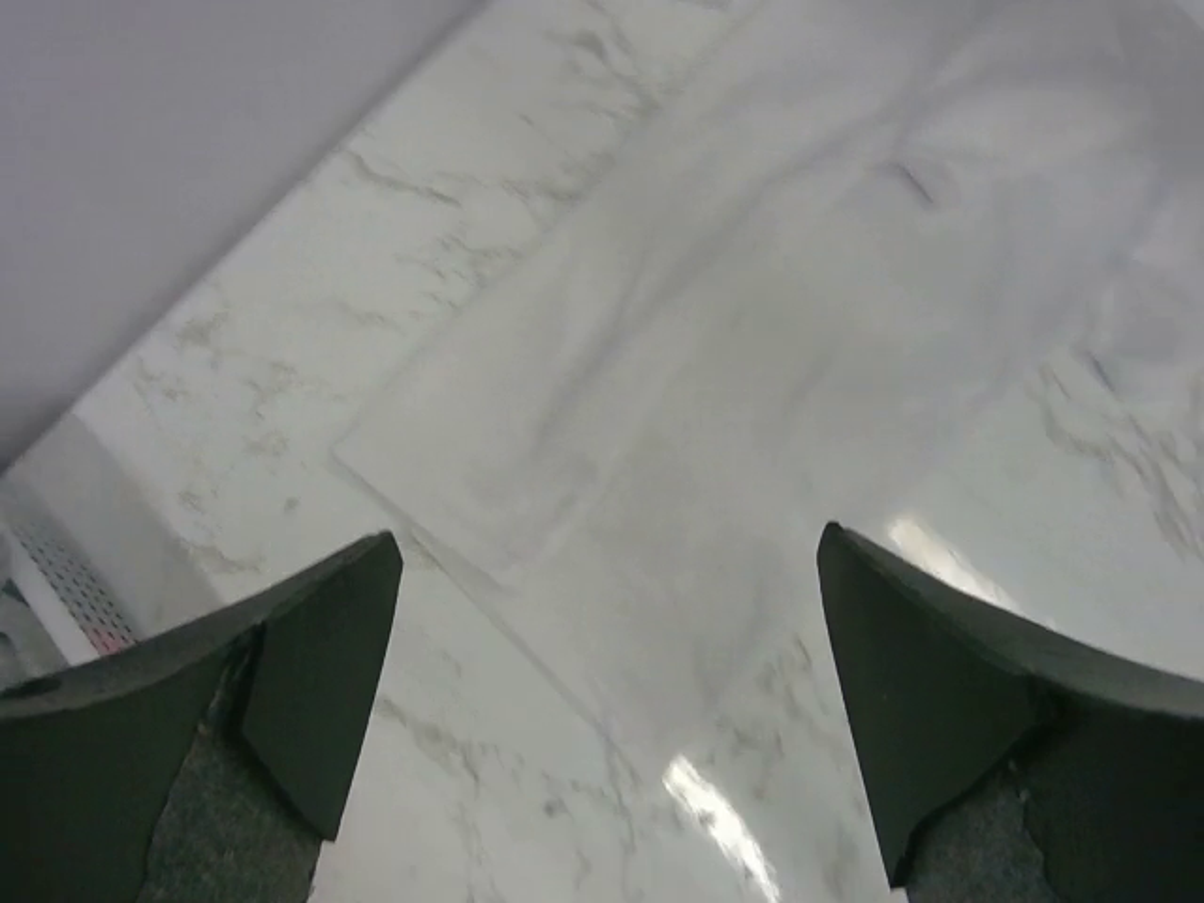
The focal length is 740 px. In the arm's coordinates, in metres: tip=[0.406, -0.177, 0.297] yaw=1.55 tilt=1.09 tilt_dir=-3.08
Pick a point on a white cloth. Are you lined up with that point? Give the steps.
White cloth: at (892, 192)
Going straight down, the gripper lands at: (686, 587)
Gap right in the image ≈ 0.134 m
Gap up in the image ≈ 0.241 m
Image right, in the arm's axes = (cos(yaw), sin(yaw)) = (cos(1.55), sin(1.55)) = (0.021, 1.000)
Image up, in the arm's axes = (-sin(yaw), cos(yaw)) = (-1.000, 0.021)
Move = gap right × image right + gap up × image up = 0.134 × (0.021, 1.000) + 0.241 × (-1.000, 0.021) = (-0.238, 0.139) m
Target = tip + move = (0.406, -0.177) + (-0.238, 0.139) = (0.168, -0.038) m
Length of the move = √((-0.238)² + 0.139²) = 0.276 m
Lined up (within 0.02 m)? 0.276 ≥ 0.02, so no
